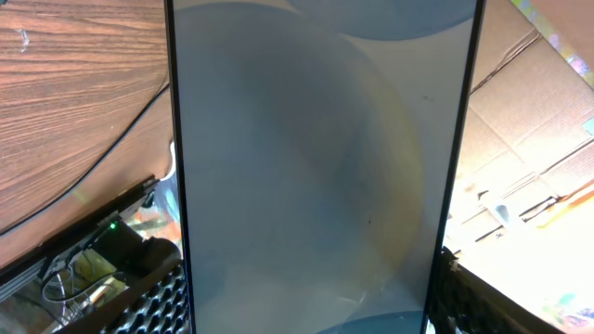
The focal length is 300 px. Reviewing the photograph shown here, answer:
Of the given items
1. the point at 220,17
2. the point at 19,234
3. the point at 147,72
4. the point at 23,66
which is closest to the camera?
the point at 220,17

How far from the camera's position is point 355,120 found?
77 millimetres

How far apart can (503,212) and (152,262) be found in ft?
2.977

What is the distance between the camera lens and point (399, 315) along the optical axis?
0.091 metres

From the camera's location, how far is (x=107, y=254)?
0.486m

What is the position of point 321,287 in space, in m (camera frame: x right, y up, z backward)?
(0.007, -0.036, -0.092)

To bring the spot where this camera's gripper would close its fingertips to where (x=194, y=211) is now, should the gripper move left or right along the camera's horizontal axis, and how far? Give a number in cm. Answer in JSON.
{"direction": "left", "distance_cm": 2.7}

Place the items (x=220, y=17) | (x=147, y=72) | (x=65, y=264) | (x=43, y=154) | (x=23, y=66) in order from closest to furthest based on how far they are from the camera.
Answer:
(x=220, y=17) → (x=23, y=66) → (x=43, y=154) → (x=147, y=72) → (x=65, y=264)

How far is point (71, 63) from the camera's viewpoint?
0.223 meters

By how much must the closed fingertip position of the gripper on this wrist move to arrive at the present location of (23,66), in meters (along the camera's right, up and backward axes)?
(-0.176, 0.099, -0.097)

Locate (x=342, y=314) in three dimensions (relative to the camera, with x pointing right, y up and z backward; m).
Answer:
(0.014, -0.046, -0.094)

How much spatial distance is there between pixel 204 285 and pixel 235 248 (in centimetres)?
1.6

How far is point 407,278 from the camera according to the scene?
0.293 ft

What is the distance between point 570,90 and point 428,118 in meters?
0.938

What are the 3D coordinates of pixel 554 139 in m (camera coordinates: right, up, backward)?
(0.667, 0.073, -0.775)

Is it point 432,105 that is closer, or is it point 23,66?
point 432,105

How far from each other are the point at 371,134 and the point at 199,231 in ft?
0.178

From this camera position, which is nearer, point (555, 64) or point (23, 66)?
point (23, 66)

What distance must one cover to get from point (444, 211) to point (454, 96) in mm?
31

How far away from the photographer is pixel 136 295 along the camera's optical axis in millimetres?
65

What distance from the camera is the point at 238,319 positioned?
0.310ft

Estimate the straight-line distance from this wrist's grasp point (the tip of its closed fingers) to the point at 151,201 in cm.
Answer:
62.5

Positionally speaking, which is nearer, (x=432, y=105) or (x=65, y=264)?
(x=432, y=105)

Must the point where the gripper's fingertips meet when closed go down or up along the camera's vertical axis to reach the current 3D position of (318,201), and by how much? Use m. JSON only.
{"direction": "up", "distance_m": 0.024}

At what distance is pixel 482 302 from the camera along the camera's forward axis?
2.71 inches

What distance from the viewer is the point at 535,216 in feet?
2.761

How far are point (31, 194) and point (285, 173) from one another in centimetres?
35.2
